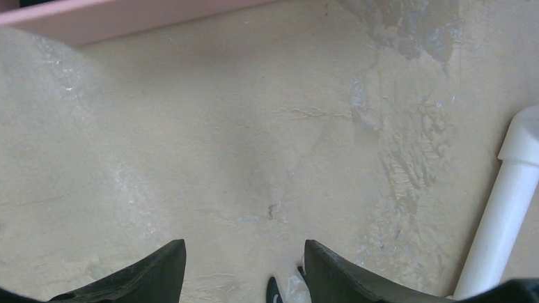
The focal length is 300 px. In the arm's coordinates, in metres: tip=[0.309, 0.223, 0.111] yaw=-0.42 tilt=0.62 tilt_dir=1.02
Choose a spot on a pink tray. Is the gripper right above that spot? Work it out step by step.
Pink tray: pixel (70, 20)
Going straight down, the gripper lands at: (233, 200)
Offset right in the picture ~ -0.085 m
Offset up in the picture ~ 0.112 m
Picture right, in the arm's axes = (cos(yaw), sin(yaw)) = (cos(-0.42), sin(-0.42)) = (0.913, -0.408)
Picture up, in the arm's axes = (-sin(yaw), cos(yaw)) = (0.408, 0.913)
Move = offset right * picture right + offset up * picture up = -0.085 * (0.913, -0.408) + 0.112 * (0.408, 0.913) = (-0.032, 0.137) m
Target = tip + move = (0.309, 0.223) + (-0.032, 0.137) = (0.277, 0.360) m
Distance to move = sqrt((-0.032)**2 + 0.137**2) = 0.141 m
Lined up (within 0.02 m)? 0.141 >= 0.02, so no
